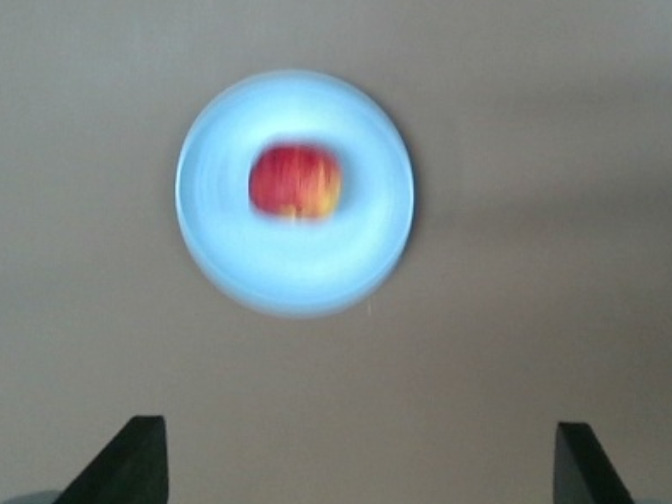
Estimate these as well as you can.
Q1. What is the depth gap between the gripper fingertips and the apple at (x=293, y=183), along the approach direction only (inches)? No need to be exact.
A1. Around 13 in

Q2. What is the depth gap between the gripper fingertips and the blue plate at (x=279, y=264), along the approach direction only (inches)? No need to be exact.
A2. Around 16 in

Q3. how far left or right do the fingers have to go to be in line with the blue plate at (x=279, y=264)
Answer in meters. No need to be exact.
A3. 0.10 m left

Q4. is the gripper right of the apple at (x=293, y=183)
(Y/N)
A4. Y

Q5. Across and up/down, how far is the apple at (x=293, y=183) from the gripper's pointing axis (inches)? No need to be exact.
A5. 3 in left / 2 in up

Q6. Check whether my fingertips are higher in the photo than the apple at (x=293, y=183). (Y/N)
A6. N

